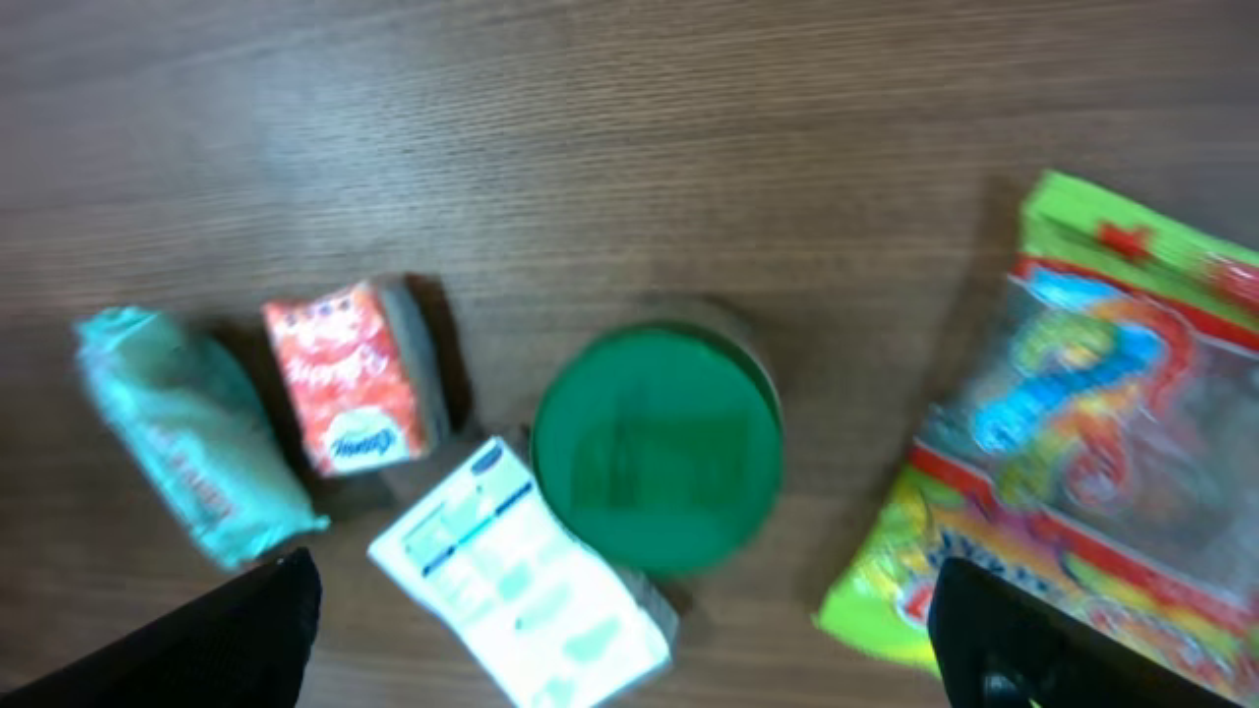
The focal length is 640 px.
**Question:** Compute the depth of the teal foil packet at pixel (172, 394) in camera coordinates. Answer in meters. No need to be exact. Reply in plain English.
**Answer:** Measured from the camera, the teal foil packet at pixel (172, 394) is 0.24 meters away.

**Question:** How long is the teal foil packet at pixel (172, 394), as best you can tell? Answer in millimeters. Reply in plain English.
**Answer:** End to end, the teal foil packet at pixel (172, 394) spans about 110 millimeters.

